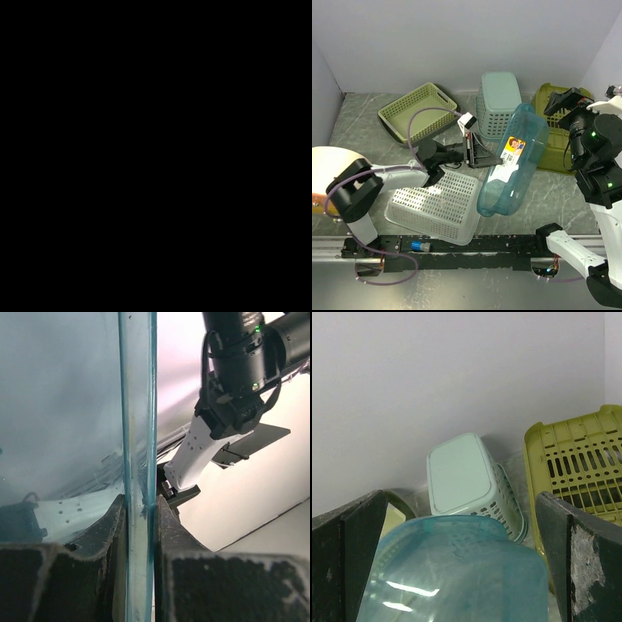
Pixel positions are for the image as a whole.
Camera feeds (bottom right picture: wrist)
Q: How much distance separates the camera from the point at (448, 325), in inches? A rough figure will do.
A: 21 in
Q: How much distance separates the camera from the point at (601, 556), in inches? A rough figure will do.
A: 3 in
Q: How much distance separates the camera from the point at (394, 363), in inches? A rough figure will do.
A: 23 in
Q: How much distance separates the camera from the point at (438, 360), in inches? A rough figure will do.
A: 23 in
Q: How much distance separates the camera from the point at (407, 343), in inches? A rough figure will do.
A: 22 in
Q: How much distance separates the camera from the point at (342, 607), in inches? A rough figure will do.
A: 4 in
